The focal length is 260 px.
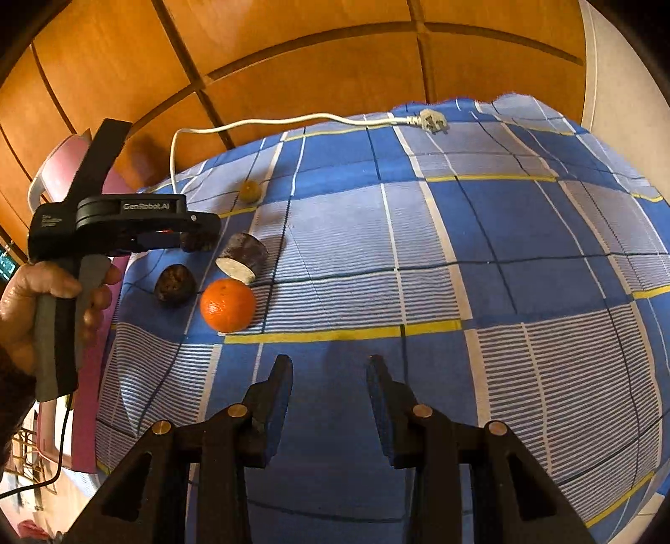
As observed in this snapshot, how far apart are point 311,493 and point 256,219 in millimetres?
242

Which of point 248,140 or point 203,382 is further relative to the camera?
point 248,140

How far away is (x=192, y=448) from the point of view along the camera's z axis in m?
0.057

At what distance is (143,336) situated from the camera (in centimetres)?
17.3

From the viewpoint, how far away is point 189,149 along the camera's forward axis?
43.0 centimetres

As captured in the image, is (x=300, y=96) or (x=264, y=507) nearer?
(x=264, y=507)

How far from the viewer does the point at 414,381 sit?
0.418ft

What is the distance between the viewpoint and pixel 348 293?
17.5 centimetres

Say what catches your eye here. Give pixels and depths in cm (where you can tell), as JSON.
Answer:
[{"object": "dark fruit", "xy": [175, 284], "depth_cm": 19.9}, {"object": "wooden panelled wall", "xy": [293, 54]}]

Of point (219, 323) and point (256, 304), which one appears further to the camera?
point (256, 304)

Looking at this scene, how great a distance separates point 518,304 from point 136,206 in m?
0.265

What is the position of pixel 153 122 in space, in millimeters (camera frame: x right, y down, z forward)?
(-364, -317, 365)

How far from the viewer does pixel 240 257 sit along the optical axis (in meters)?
0.183

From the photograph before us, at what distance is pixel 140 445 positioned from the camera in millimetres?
46

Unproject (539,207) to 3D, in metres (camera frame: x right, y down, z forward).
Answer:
(0.191, -0.065, 0.181)

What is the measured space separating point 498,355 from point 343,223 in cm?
15.8

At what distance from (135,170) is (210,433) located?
65.2 centimetres

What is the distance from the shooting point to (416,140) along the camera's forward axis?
0.288 m
